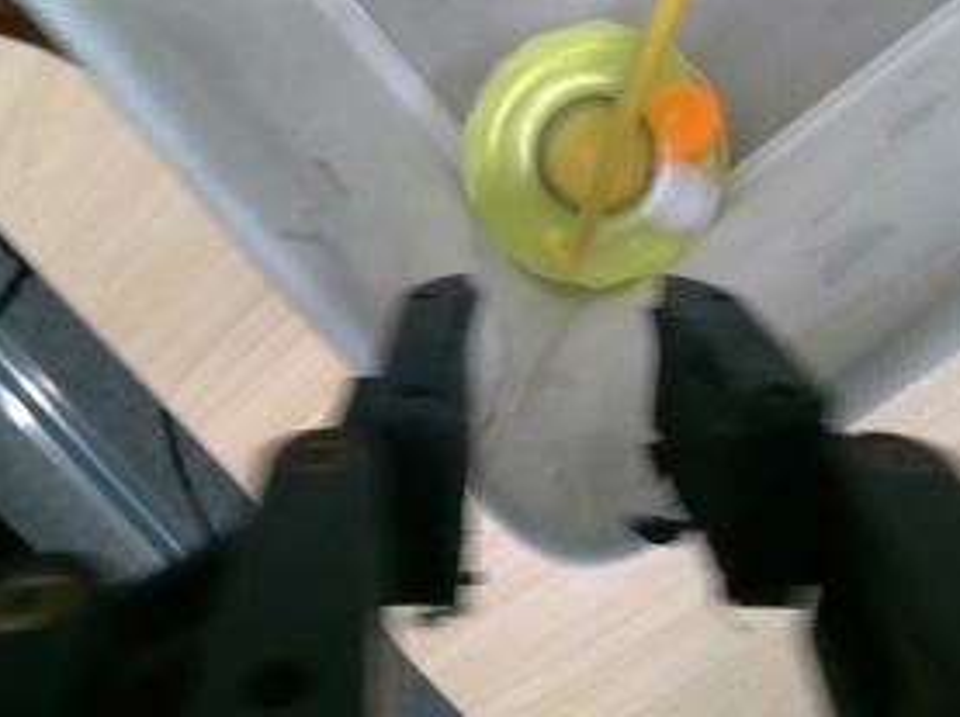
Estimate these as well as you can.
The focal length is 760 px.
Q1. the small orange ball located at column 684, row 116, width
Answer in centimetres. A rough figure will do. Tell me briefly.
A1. Roughly 2 cm.

